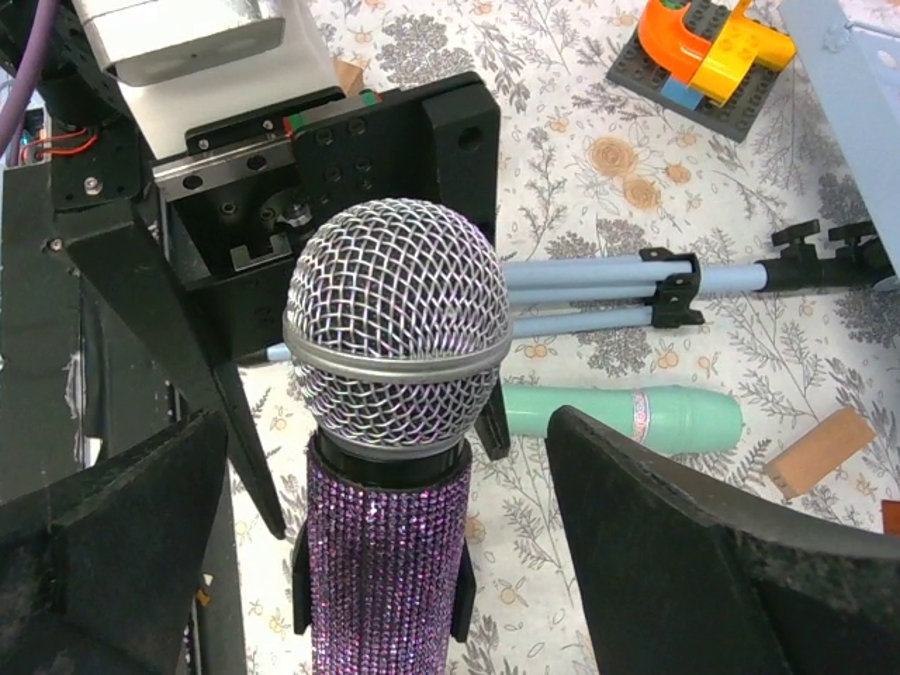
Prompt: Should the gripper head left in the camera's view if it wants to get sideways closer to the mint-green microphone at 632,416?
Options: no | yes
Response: no

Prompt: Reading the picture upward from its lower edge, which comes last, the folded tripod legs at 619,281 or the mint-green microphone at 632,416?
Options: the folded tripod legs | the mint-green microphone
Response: the folded tripod legs

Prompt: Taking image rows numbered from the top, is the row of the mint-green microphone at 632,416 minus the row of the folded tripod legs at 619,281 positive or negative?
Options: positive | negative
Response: positive

